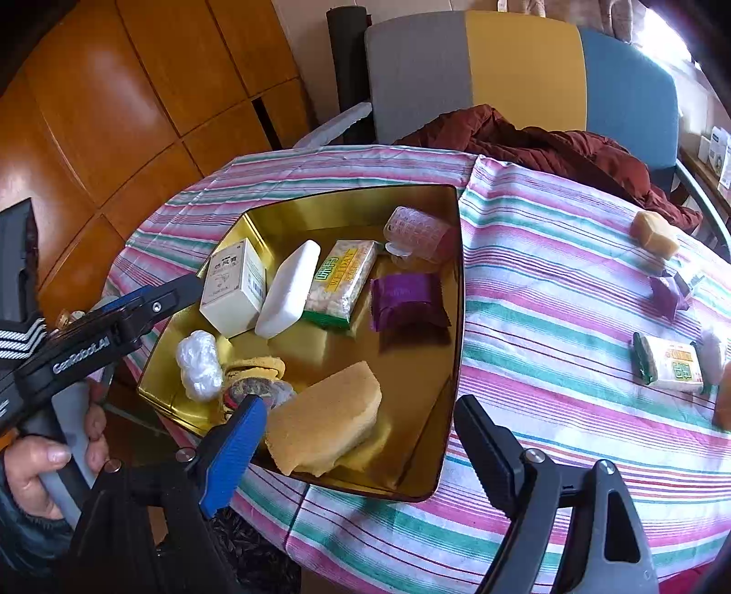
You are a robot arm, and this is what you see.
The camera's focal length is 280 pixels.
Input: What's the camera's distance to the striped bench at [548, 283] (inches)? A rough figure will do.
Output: The striped bench at [548, 283] sits about 9in away.
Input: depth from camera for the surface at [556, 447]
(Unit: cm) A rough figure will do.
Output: 15cm or so.
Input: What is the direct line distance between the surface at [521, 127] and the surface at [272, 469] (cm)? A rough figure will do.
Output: It comes to 101cm.
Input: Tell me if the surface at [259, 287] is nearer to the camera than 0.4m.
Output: Yes.
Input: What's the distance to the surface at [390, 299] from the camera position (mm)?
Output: The surface at [390, 299] sits about 217mm away.
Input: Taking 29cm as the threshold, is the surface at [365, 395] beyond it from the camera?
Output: No.
